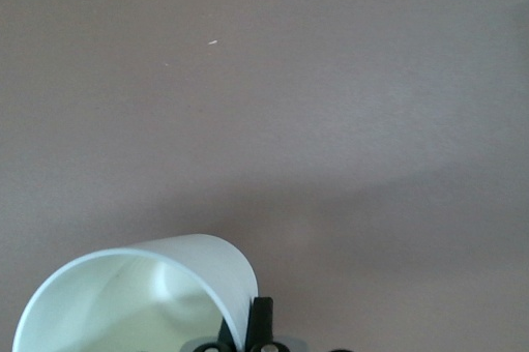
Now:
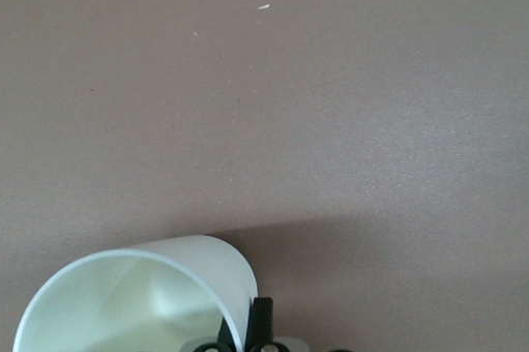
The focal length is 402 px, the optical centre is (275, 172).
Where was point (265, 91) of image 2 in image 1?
[218, 103]
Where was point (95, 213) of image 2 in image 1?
[109, 195]
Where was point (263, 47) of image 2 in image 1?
[214, 71]
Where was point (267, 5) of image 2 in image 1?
[215, 41]
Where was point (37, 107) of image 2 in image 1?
[60, 123]
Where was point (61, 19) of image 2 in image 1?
[70, 57]
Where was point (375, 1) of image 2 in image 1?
[290, 34]
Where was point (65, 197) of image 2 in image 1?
[87, 185]
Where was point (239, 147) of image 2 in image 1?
[203, 144]
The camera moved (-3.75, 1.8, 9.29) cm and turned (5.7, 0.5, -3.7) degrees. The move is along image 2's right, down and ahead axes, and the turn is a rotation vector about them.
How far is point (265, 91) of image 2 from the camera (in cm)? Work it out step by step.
In image 1: (218, 103)
Lens distortion: small
With the camera's turn undone = (218, 103) rotated by (-5.7, -0.5, 3.7) degrees = (218, 140)
Parallax in y = 140 - 91 = 49 px
Pixels from centre = 140 - 172 = -32 px
Depth = (focal length * move down - pixels from centre * move ahead) / parallax = (402 * 1.8 - (-32) * 9.29) / 49 = (723.6 - (-297.28)) / 49 = 1020.88 / 49 = 20.8 cm
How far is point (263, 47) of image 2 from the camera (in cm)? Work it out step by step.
In image 1: (214, 71)
Lens distortion: small
With the camera's turn undone = (214, 71) rotated by (-5.7, -0.5, 3.7) degrees = (217, 109)
Parallax in y = 109 - 47 = 62 px
Pixels from centre = 109 - 172 = -63 px
Depth = (focal length * move down - pixels from centre * move ahead) / parallax = (402 * 1.8 - (-63) * 9.29) / 62 = (723.6 - (-585.27)) / 62 = 1308.87 / 62 = 21.1 cm
